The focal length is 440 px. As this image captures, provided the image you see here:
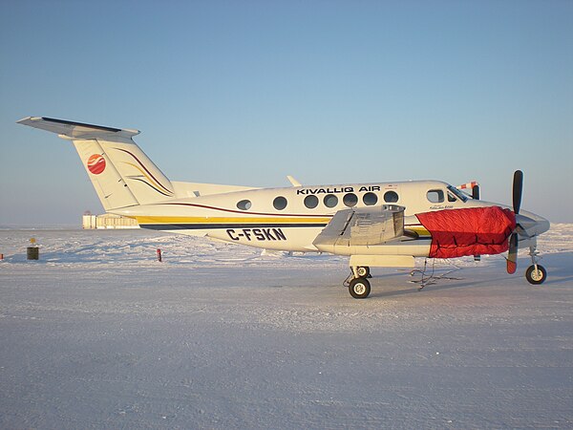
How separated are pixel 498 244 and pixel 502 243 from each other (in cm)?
14

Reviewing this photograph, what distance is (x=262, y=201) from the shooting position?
456 inches

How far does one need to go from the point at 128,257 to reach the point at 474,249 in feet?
52.7

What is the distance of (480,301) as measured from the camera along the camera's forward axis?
8688mm

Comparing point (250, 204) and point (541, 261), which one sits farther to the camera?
point (541, 261)

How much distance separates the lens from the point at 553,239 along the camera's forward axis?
34.8 m

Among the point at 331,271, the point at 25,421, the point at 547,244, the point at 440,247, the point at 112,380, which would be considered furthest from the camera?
the point at 547,244

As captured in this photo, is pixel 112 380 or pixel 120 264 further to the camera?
pixel 120 264

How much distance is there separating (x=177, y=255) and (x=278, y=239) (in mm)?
11482

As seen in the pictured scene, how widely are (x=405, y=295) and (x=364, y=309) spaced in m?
1.87

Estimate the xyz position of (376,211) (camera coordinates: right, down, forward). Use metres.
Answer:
(1.79, -0.07, 8.71)

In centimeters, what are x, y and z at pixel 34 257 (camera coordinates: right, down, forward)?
(-1083, 183, 1891)

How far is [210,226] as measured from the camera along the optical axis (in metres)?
11.7

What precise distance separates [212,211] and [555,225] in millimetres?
78260

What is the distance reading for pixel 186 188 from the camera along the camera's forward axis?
12461 mm

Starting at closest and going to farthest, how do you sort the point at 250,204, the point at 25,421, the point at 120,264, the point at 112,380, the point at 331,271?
the point at 25,421
the point at 112,380
the point at 250,204
the point at 331,271
the point at 120,264

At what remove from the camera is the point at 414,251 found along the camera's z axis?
9.69 m

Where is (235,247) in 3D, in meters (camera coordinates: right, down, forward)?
(-3.21, 2.07, 27.58)

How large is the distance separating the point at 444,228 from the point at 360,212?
208 cm

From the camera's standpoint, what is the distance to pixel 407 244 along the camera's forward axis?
9.72 m

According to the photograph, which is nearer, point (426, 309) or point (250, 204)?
point (426, 309)

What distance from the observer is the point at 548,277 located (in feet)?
40.4

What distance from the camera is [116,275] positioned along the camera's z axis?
1370cm
